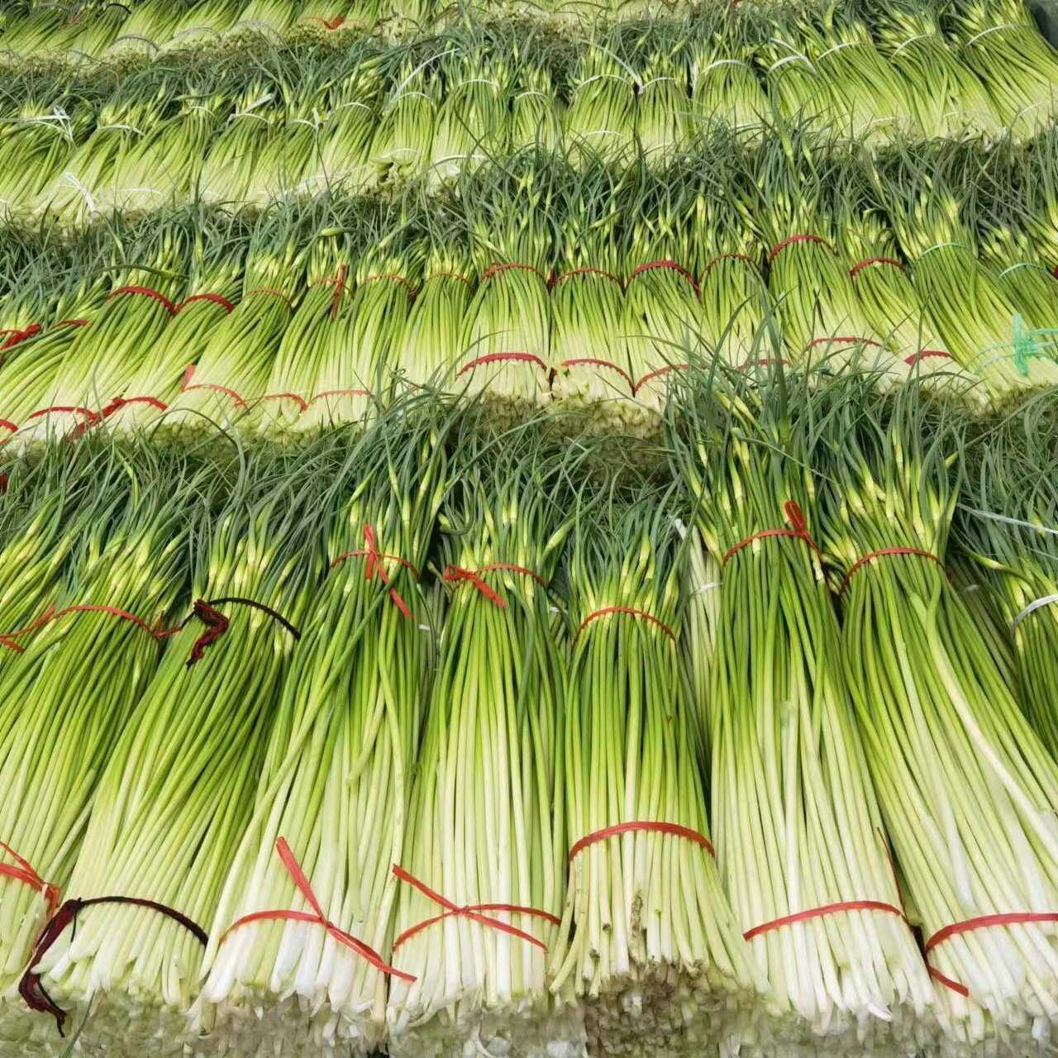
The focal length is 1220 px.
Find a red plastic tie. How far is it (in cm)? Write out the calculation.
Position in the image: (316, 917)
Edges: (275, 849), (412, 982)
Span in pixels = √((412 - 275)² + (982 - 849)²) = 191 px
Real span ≈ 15.7 cm
Depth = focal length × real span / span in pixels = 1220 × 15.7 / 191 = 100.3 cm
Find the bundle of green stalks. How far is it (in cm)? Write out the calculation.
Position in the image: (641, 803)
Edges: (607, 494), (662, 1053)
Span in pixels = √((662 - 607)² + (1053 - 494)²) = 562 px
Real span ≈ 47.8 cm
Depth = focal length × real span / span in pixels = 1220 × 47.8 / 562 = 103.8 cm
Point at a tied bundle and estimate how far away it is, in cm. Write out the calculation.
Position in the image: (590, 311)
Edges: (586, 167), (593, 430)
Span in pixels = √((593 - 586)² + (430 - 167)²) = 263 px
Real span ≈ 32.6 cm
Depth = focal length × real span / span in pixels = 1220 × 32.6 / 263 = 151.2 cm
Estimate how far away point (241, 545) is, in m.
1.275
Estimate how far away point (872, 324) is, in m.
1.491
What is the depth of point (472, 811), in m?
1.066
